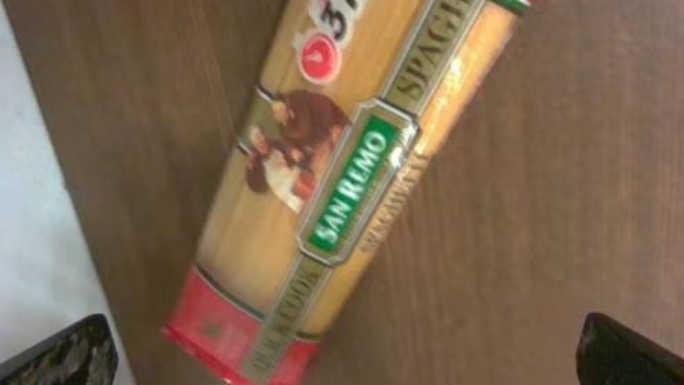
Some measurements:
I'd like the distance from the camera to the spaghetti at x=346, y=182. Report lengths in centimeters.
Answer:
~18.9 cm
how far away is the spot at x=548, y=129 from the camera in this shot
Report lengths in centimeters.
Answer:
~18.1 cm
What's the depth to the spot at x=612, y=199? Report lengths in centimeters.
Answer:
~18.1 cm
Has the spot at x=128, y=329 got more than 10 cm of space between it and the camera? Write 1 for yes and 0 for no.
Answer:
1
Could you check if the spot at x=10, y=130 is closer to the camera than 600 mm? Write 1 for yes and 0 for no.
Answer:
1
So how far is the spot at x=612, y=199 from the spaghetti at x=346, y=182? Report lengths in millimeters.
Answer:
~110 mm
